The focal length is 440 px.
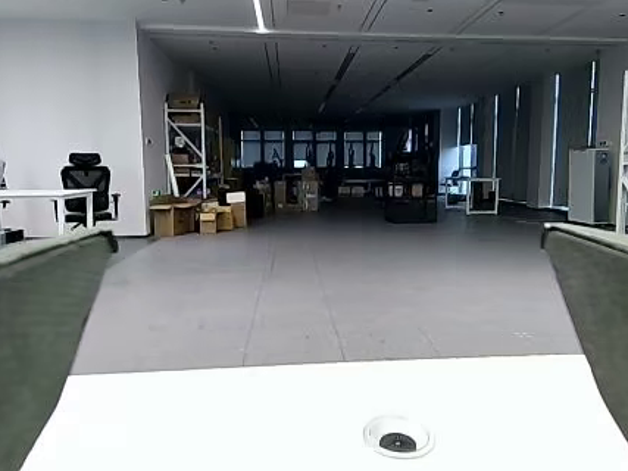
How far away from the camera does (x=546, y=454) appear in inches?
14.65

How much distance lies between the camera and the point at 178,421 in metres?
0.455

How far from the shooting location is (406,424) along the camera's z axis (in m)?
0.428

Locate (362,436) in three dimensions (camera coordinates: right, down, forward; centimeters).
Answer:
(4.6, 18.7, 41.3)

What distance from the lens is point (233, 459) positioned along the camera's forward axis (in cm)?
39.0

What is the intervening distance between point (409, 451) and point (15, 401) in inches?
15.03

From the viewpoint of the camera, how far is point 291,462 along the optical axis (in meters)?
0.380

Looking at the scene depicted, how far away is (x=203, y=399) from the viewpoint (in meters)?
0.494

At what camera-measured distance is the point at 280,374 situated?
0.549m

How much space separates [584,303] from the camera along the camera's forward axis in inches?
2.90

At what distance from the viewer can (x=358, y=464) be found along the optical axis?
37.3 centimetres

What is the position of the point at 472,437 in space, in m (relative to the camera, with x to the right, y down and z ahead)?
(0.147, 0.187, 0.400)

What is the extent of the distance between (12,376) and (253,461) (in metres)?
0.362

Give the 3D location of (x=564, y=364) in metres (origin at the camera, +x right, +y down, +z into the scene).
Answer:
(0.323, 0.167, 0.547)
